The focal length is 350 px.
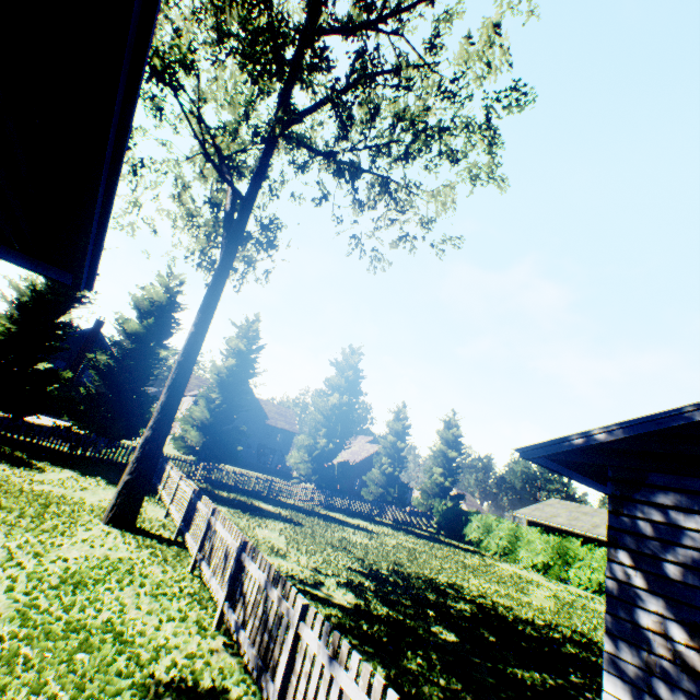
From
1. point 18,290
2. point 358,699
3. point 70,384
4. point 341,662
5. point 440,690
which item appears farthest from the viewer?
point 70,384

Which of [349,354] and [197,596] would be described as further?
[349,354]

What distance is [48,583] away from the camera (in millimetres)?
5973

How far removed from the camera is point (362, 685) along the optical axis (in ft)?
11.1

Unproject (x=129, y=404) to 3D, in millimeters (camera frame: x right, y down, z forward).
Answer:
(-12791, 3142, 20312)

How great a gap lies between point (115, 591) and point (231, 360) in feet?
64.3

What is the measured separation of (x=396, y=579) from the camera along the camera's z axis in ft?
41.1

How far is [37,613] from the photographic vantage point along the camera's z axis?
510cm

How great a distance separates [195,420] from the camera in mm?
24969

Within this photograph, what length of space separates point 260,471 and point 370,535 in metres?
29.5

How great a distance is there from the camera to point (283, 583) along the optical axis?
16.6 feet

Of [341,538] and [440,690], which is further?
[341,538]

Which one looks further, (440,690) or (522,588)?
(522,588)

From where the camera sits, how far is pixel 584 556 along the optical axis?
910 inches

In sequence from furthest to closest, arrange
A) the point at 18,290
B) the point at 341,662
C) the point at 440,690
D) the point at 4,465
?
1. the point at 18,290
2. the point at 4,465
3. the point at 440,690
4. the point at 341,662

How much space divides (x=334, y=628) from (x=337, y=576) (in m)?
3.94

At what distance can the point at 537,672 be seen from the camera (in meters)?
8.23

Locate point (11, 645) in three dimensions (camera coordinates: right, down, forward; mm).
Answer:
(-4201, 3672, 4344)

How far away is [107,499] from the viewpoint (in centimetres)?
1240

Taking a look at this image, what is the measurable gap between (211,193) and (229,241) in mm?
4596

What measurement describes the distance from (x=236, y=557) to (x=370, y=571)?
7813mm

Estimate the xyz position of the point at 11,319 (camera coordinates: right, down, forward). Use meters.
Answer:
(-17.68, -1.57, 18.28)

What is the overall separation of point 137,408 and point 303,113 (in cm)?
1780
